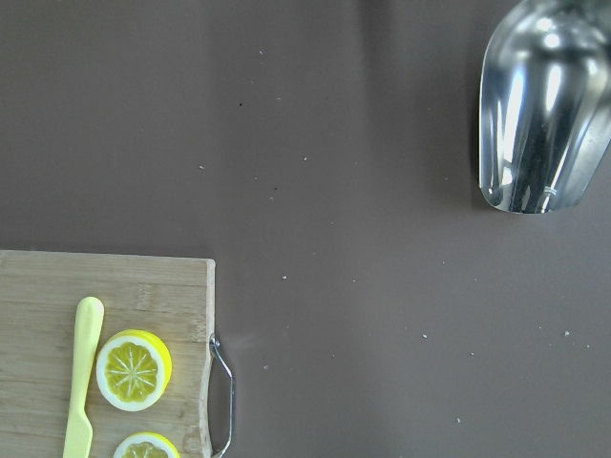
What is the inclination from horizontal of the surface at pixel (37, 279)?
approx. 1 degree
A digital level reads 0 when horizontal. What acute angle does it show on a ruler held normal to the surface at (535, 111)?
approx. 82 degrees
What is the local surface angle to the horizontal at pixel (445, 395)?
approx. 0 degrees
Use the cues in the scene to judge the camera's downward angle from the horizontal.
approx. 82 degrees
